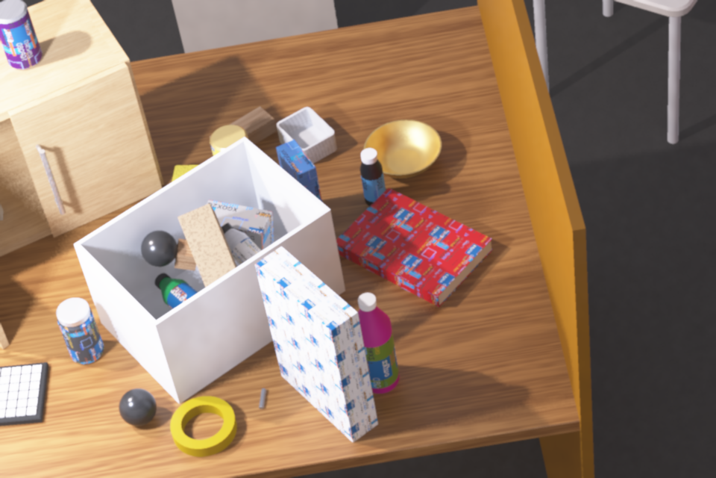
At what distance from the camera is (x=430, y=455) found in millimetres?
4108

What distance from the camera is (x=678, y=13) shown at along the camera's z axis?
171.63 inches

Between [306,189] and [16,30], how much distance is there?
60.6cm

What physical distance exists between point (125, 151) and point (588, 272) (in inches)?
55.96

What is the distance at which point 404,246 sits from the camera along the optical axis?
11.002 feet

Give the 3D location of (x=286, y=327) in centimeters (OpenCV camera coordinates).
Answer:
(-12.1, 15.0, 304.5)

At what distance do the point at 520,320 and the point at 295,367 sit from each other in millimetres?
425

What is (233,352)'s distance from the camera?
322.1 cm

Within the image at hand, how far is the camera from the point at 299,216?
3.301 meters

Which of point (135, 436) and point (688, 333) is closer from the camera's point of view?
point (135, 436)

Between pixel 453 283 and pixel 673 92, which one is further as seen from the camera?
pixel 673 92

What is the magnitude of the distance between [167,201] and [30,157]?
28.9cm

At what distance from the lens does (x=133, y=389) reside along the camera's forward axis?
3159 millimetres

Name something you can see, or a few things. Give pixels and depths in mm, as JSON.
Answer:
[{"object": "ball", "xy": [159, 248], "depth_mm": 3237}, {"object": "can", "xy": [19, 35], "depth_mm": 3291}]

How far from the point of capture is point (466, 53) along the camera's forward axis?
147.22 inches

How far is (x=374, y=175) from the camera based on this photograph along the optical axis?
11.183 feet

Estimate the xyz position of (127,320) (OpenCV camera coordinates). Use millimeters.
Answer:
(-407, 143, 3174)

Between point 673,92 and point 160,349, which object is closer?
point 160,349
